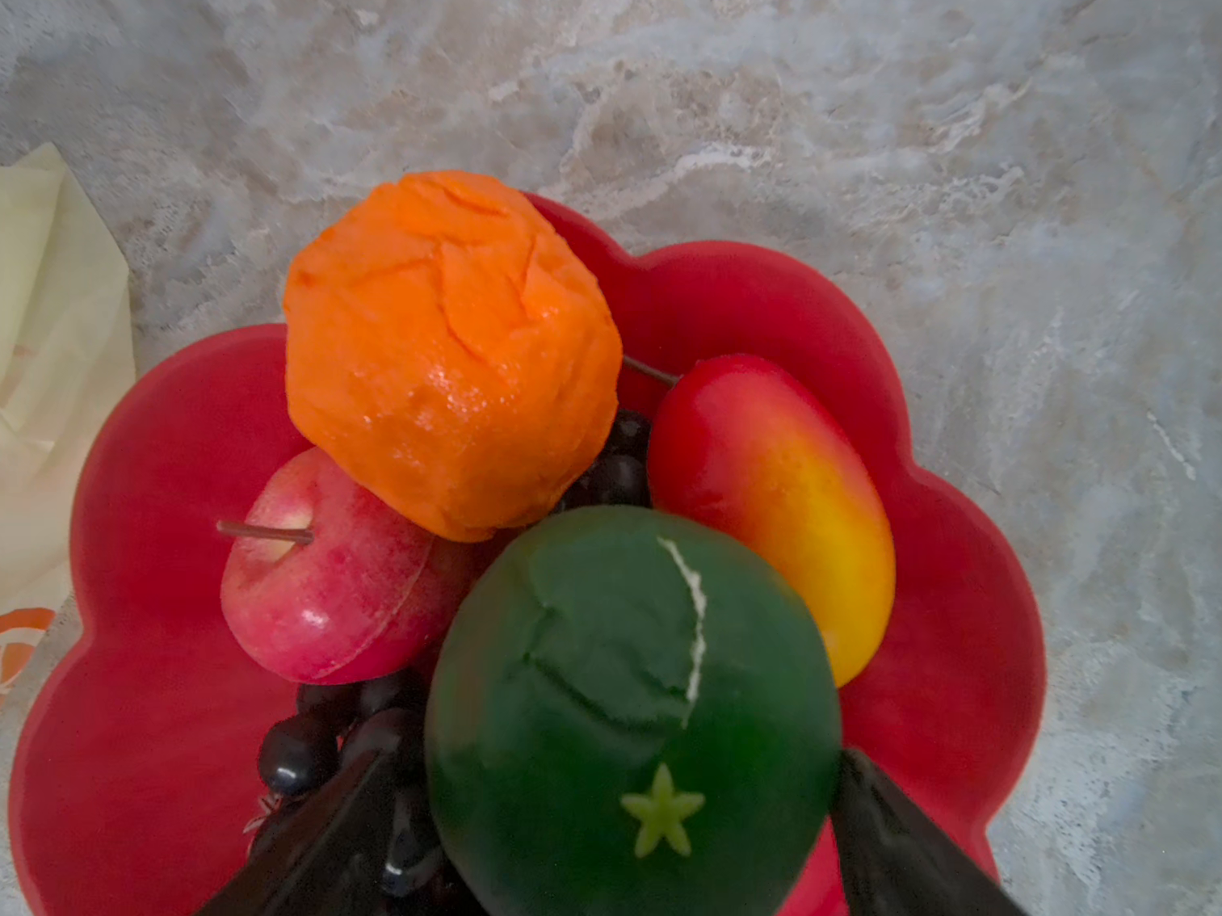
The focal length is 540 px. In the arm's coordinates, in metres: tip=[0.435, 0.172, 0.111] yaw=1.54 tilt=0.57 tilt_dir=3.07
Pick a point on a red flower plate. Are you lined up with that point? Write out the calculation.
Red flower plate: pixel (153, 714)
Going straight down, the gripper lands at: (608, 767)
Error right in the picture ≈ -0.123 m
Error up in the picture ≈ -0.011 m (as if seen from straight overhead; perspective puts the point's pixel above the landing spot)
Picture right, in the arm's axes = (cos(yaw), sin(yaw)) = (cos(1.54), sin(1.54)) = (0.031, 1.000)
Picture up, in the arm's axes = (-sin(yaw), cos(yaw)) = (-1.000, 0.031)
Move = error right × picture right + error up × picture up = -0.123 × (0.031, 1.000) + (-0.011) × (-1.000, 0.031) = (0.007, -0.123) m
Goal = tip + move = (0.435, 0.172) + (0.007, -0.123) = (0.442, 0.049) m
Length of the move = √(0.007² + (-0.123)²) = 0.123 m
Lined up (within 0.02 m)? 0.123 ≥ 0.02, so no
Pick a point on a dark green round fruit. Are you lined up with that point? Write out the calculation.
Dark green round fruit: pixel (617, 667)
Going straight down, the gripper lands at: (608, 767)
Error right in the picture ≈ 0.000 m
Error up in the picture ≈ 0.020 m
Picture right, in the arm's axes = (cos(yaw), sin(yaw)) = (cos(1.54), sin(1.54)) = (0.031, 1.000)
Picture up, in the arm's axes = (-sin(yaw), cos(yaw)) = (-1.000, 0.031)
Move = error right × picture right + error up × picture up = 0.000 × (0.031, 1.000) + 0.020 × (-1.000, 0.031) = (-0.020, 0.001) m
Goal = tip + move = (0.435, 0.172) + (-0.020, 0.001) = (0.415, 0.173) m
Length of the move = √((-0.020)² + 0.001²) = 0.02002 m
Lined up (within 0.02 m)? 0.02002 ≥ 0.02, so no
